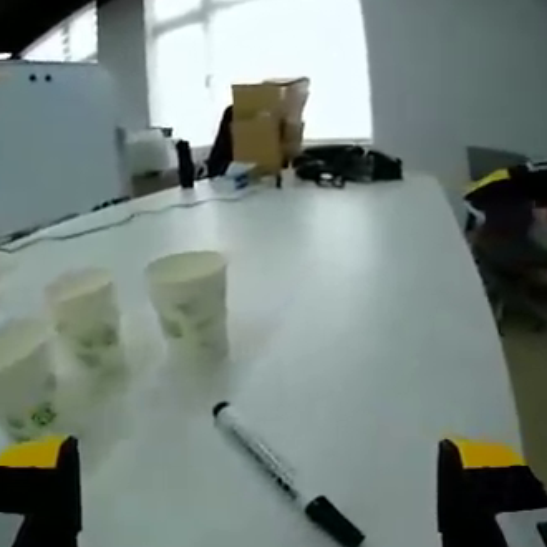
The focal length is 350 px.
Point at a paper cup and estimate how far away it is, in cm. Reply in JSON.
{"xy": [171, 284], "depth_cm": 25.7}
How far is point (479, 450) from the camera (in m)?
0.08
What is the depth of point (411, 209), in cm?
80.4
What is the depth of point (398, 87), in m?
1.77
